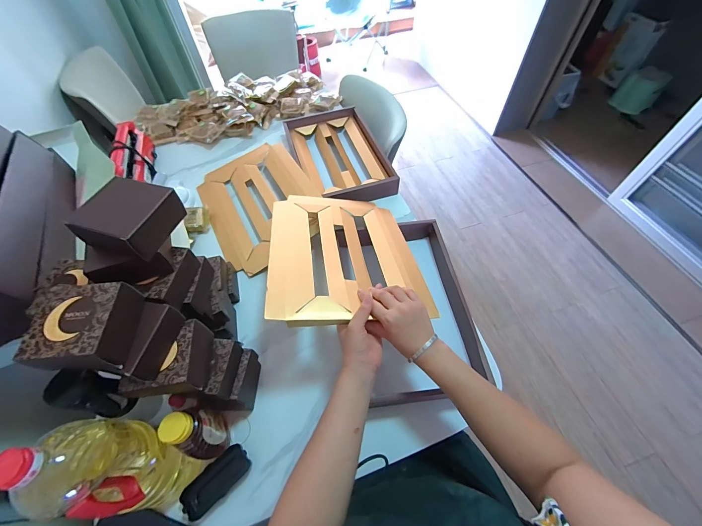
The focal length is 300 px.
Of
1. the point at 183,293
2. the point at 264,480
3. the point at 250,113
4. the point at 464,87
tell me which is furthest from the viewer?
the point at 464,87

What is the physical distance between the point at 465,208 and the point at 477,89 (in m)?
1.082

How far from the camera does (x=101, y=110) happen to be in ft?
3.876

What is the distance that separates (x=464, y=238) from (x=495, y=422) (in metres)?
1.384

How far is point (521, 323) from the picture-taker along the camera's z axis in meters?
1.372

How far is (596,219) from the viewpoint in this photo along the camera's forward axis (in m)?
1.844

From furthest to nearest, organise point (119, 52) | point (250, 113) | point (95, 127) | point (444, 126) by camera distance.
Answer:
point (444, 126), point (119, 52), point (95, 127), point (250, 113)

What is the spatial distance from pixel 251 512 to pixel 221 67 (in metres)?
1.806

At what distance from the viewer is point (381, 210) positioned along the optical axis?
766mm

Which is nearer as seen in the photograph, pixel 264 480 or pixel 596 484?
pixel 596 484

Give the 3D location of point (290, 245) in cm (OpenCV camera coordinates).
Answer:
(-11.8, -3.3, 58.0)

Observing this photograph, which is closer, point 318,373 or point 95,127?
point 318,373

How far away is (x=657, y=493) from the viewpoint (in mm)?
1015

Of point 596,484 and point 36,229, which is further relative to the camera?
point 36,229

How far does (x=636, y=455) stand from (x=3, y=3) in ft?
8.639

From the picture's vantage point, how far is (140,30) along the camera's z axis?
4.644 feet

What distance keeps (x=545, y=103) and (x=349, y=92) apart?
171.8cm

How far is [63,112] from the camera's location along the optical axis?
3.656 feet

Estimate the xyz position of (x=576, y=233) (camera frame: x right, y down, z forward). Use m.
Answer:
(1.226, -0.161, 1.635)

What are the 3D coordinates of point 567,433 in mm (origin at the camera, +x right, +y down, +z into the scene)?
(828, 651, 1146)

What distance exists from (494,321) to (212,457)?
51.62 inches

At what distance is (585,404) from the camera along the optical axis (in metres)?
1.177

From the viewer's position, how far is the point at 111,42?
1498 millimetres
